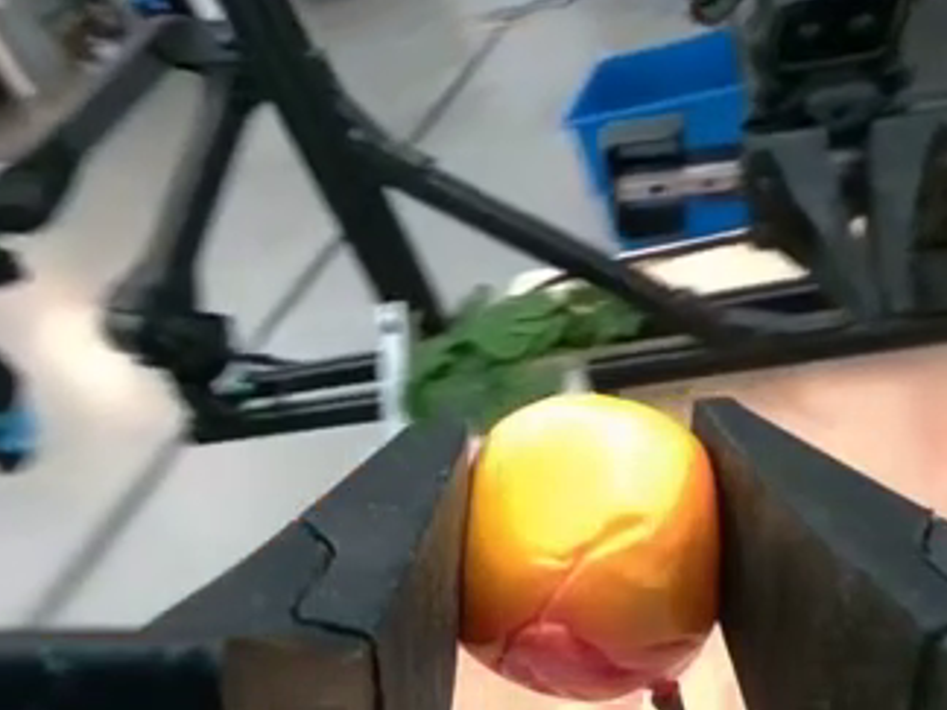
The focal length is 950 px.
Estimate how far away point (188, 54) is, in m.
0.766
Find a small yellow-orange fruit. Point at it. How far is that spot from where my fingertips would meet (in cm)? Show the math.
Where the fingertips would meet: at (575, 440), depth ≈ 10.9 cm
Small yellow-orange fruit: at (588, 533), depth ≈ 8.7 cm
Ahead = object depth − fingertip depth = 8.7 − 10.9 = -2.2 cm
Right of the fingertips ≈ -0.1 cm
Down from the fingertips ≈ 0.5 cm
Distance = √(ahead² + right² + down²) = √((-2.2)² + (-0.1)² + 0.5²) = 2.3 cm
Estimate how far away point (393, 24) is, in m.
5.331
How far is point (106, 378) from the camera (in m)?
3.245
